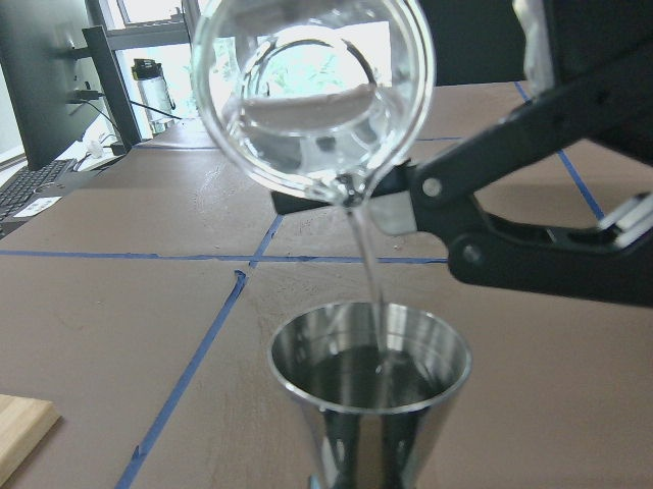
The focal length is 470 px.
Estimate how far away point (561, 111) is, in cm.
11.1
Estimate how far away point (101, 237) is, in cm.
65.1
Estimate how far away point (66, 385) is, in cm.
41.2
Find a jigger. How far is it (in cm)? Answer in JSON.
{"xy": [374, 433], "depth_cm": 17.0}
